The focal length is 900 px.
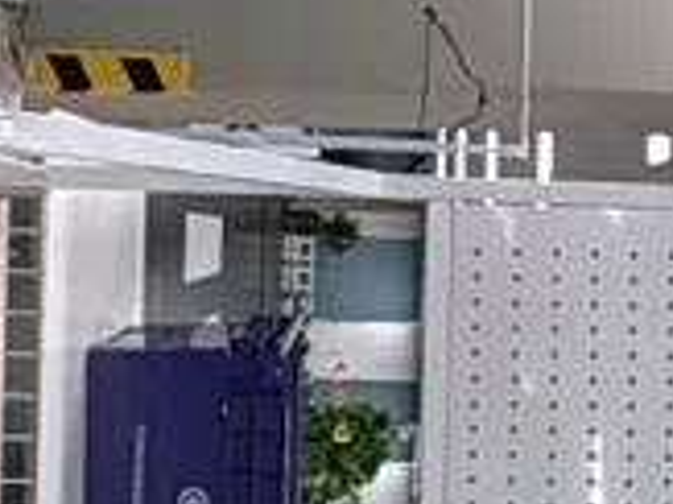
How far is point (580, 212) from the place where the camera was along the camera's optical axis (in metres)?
0.56

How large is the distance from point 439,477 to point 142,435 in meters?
0.96

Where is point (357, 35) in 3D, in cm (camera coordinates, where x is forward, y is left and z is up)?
(228.8, -5.2, 56.0)

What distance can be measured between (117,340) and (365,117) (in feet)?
3.93

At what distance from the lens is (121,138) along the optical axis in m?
0.36

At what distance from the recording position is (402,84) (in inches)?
90.39

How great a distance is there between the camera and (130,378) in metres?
1.44

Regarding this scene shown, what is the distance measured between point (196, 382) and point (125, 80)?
1132mm

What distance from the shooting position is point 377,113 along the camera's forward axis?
244.3 cm

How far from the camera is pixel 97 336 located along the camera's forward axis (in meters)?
1.50

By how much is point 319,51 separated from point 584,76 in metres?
0.68

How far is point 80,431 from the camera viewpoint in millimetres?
1431

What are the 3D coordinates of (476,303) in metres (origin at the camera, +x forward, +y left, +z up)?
(0.564, -0.088, -0.032)

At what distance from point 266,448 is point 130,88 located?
1224mm

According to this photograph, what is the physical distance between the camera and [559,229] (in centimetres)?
56.3

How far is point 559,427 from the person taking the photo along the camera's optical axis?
57.3 centimetres

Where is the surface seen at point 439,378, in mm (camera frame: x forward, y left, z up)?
(568, -65, -79)
